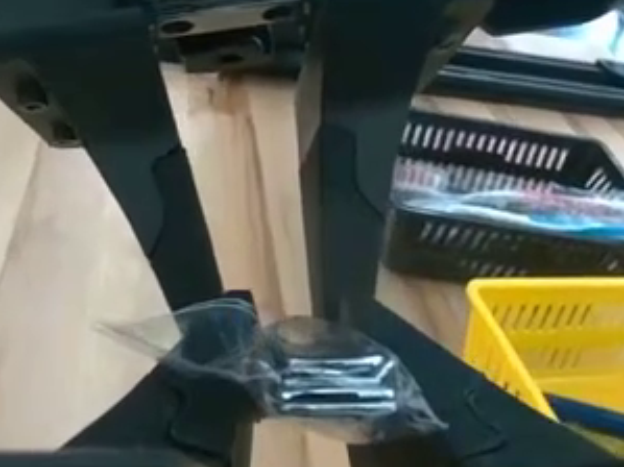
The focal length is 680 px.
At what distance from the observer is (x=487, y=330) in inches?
11.18

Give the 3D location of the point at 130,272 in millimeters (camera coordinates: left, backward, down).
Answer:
(91, -334, 19)

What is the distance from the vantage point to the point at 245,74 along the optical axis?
1.738 feet

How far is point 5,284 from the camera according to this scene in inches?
12.10

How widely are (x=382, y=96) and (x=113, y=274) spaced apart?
0.24 meters

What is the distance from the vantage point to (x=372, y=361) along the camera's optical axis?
84 mm

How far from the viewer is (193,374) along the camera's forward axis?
2.91 inches

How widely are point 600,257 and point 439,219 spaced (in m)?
0.09

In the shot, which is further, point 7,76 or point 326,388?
point 7,76

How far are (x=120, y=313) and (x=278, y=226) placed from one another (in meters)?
0.12

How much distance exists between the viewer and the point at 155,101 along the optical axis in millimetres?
113

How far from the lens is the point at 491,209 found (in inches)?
14.39

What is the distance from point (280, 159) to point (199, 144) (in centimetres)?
5.4

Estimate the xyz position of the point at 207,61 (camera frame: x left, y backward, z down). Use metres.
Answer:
(0.024, -0.151, -0.039)

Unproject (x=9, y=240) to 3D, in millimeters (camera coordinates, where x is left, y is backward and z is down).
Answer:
(153, -329, 4)

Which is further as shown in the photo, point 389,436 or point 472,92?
point 472,92

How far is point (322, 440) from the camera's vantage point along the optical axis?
285 millimetres

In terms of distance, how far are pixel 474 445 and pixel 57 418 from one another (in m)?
0.24

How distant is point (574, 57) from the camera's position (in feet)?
2.25

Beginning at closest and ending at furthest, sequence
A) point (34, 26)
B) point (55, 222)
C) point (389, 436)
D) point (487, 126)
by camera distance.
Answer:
point (389, 436)
point (34, 26)
point (55, 222)
point (487, 126)

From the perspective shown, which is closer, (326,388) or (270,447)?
(326,388)

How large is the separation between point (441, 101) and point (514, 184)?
0.491 ft

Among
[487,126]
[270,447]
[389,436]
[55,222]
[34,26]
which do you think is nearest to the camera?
[389,436]
